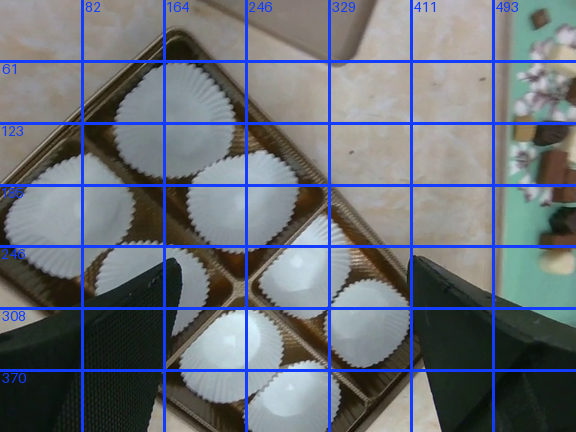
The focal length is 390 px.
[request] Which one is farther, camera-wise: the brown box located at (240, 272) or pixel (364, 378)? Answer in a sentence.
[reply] The more distant is pixel (364, 378).
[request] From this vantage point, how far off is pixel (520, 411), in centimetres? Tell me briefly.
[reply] About 7.4 centimeters.
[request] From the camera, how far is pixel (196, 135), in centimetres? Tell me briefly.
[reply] Roughly 29.7 centimeters.
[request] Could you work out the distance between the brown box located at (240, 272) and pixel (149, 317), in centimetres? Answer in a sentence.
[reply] The distance is about 18.0 centimeters.
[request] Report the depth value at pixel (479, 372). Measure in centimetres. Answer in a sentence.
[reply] The depth is 9.0 centimeters.
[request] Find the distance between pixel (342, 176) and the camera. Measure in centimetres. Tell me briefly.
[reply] 34.6 centimeters or so.
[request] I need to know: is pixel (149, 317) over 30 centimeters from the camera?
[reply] No
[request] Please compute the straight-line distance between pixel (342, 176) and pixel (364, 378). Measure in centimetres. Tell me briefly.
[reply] Around 18.1 centimeters, point to point.
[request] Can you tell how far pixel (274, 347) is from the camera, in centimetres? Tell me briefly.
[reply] Around 32.5 centimeters.
